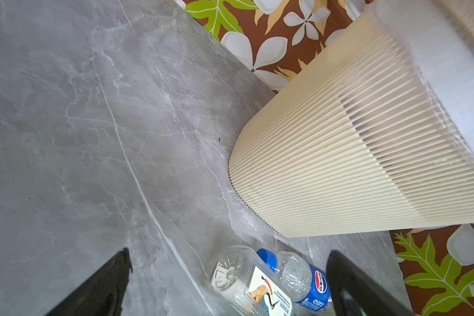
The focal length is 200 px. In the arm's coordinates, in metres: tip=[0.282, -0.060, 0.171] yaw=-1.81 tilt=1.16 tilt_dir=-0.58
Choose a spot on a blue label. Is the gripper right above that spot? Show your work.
Blue label: at (318, 297)
Spot straight below the gripper: (127, 280)
Gap right in the image ≈ 0.241 m
Gap up in the image ≈ -0.018 m
Image right, in the arm's axes = (cos(yaw), sin(yaw)) = (cos(-1.81), sin(-1.81)) = (-0.237, -0.972)
Image up, in the arm's axes = (-sin(yaw), cos(yaw)) = (0.972, -0.237)
Move = gap right · image right + gap up · image up = 0.241 · (-0.237, -0.972) + (-0.018) · (0.972, -0.237) = (-0.075, -0.230) m
Goal = tip + move = (0.282, -0.060) + (-0.075, -0.230) = (0.207, -0.290) m
Length of the move = √((-0.075)² + (-0.230)²) = 0.242 m
Lined up (within 0.02 m)? 0.242 ≥ 0.02, so no
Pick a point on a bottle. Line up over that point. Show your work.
Bottle: at (253, 296)
Spot straight below the gripper: (127, 280)
Gap right in the image ≈ 0.107 m
Gap up in the image ≈ -0.014 m
Image right, in the arm's axes = (cos(yaw), sin(yaw)) = (cos(-1.81), sin(-1.81)) = (-0.237, -0.972)
Image up, in the arm's axes = (-sin(yaw), cos(yaw)) = (0.972, -0.237)
Move = gap right · image right + gap up · image up = 0.107 · (-0.237, -0.972) + (-0.014) · (0.972, -0.237) = (-0.039, -0.101) m
Goal = tip + move = (0.282, -0.060) + (-0.039, -0.101) = (0.243, -0.161) m
Length of the move = √((-0.039)² + (-0.101)²) = 0.108 m
Lined up before moving (within 0.02 m)? 0.108 ≥ 0.02, so no
